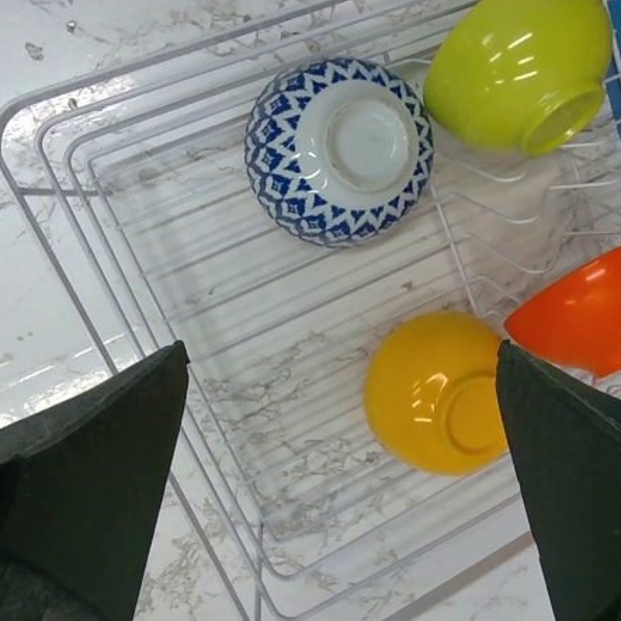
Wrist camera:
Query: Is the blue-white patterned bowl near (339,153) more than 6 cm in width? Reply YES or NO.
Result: YES
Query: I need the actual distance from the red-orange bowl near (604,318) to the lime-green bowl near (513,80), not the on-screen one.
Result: 14 cm
